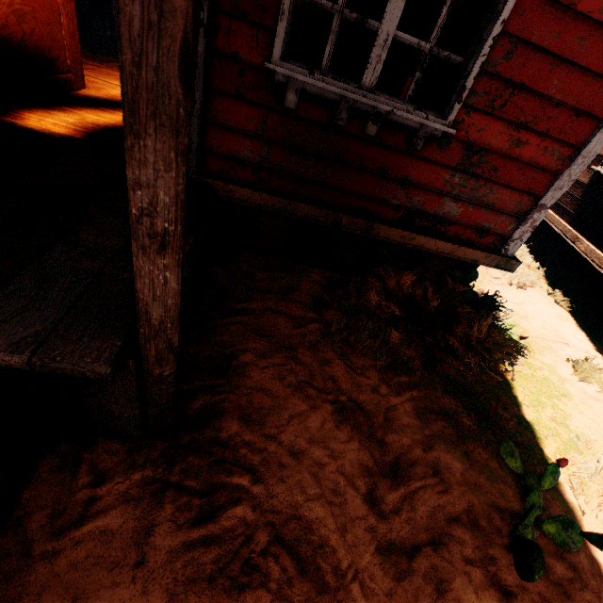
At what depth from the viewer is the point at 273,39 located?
6.58ft

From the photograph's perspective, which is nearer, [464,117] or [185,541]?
[185,541]

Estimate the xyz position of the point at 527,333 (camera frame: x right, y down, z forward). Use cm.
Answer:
(260, 36, 347)

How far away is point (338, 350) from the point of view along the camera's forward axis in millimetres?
2289

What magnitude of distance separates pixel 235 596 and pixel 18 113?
3.59m

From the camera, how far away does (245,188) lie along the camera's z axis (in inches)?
99.2

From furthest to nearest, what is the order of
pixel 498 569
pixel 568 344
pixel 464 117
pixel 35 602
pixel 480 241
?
pixel 568 344, pixel 480 241, pixel 464 117, pixel 498 569, pixel 35 602

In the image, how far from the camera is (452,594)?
1.40 meters

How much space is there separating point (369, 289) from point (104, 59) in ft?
20.5

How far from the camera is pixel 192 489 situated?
1.47m

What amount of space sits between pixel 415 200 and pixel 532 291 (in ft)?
10.0

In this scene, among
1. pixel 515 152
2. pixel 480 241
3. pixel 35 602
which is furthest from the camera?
pixel 480 241

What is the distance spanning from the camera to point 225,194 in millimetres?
2543

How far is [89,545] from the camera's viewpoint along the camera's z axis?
1276mm

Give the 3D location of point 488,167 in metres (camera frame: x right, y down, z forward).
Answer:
(1.60, -1.15, 2.59)

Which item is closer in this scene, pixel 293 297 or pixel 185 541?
pixel 185 541

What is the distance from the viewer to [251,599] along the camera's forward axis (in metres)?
1.24

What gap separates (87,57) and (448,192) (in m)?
6.19

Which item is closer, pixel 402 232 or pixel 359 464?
pixel 359 464

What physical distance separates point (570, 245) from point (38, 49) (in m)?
7.29

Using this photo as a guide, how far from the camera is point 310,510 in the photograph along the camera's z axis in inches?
58.7

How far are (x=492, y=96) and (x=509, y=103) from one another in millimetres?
155

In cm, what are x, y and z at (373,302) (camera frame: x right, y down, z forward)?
(63, 1, 262)
